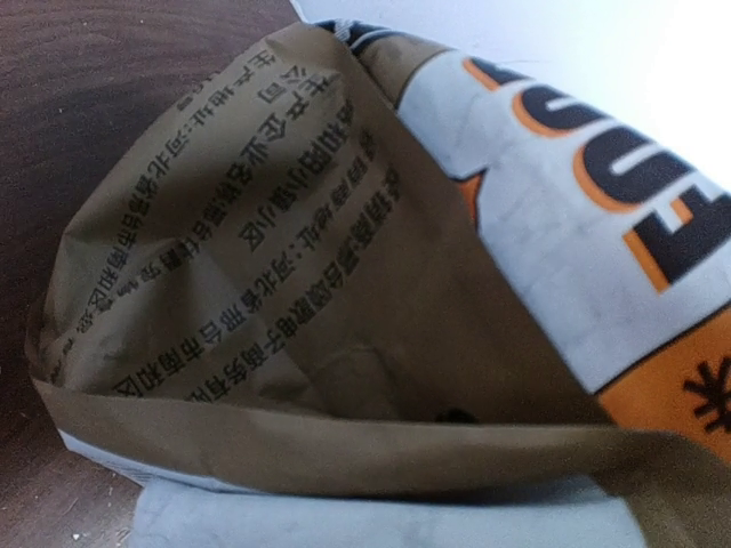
Measured from the camera, the spot at pixel (x=455, y=27) is 16.4 inches away.
Between the spot at pixel (x=579, y=45) and the spot at pixel (x=137, y=49), the one that lies farther from the camera is the spot at pixel (x=579, y=45).
The vector from the spot at pixel (x=666, y=66) to the spot at pixel (x=579, y=45) has a length of 4.4 inches.
